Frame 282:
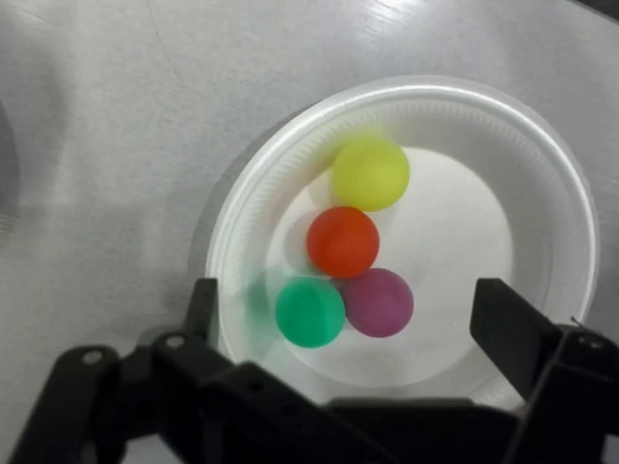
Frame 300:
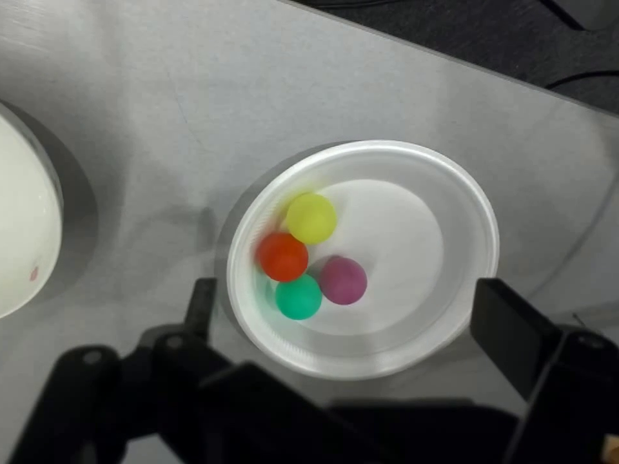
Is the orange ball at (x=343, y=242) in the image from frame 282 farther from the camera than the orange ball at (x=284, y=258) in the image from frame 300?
No.
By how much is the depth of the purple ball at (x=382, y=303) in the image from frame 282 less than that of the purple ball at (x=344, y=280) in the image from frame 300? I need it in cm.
12.7 cm.
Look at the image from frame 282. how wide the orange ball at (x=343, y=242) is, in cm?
3.9 cm.
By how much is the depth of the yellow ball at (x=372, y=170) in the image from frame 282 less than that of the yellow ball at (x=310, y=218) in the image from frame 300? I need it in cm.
12.9 cm.
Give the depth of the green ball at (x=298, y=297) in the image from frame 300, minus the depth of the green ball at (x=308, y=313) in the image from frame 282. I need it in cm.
13.0 cm.
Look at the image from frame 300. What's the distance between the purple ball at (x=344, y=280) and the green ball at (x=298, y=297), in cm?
4.0 cm.
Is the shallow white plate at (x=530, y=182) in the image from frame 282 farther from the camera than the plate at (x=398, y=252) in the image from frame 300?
No.
